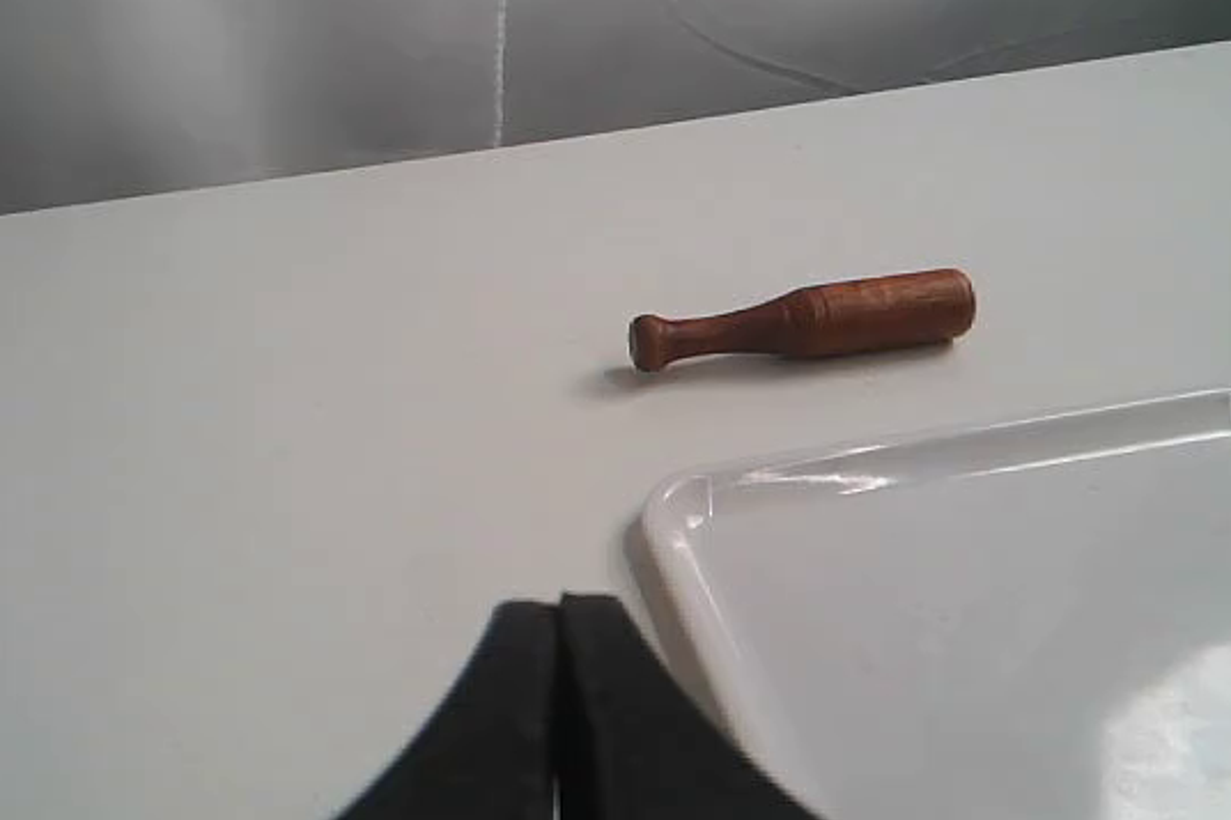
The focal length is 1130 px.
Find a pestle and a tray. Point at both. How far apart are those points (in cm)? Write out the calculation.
Pestle: at (807, 318), depth ≈ 42.5 cm
Tray: at (1009, 614), depth ≈ 34.5 cm
Gap across the image ≈ 10.6 cm
Depth gap = 42.5 − 34.5 = 8.0 cm
Straight-line distance = √(gap across the image² + depth gap²) = √(10.6² + 8.0²) = 13.3 cm
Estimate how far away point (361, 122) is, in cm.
67.4
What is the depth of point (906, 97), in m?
0.634
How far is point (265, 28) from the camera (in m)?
0.632
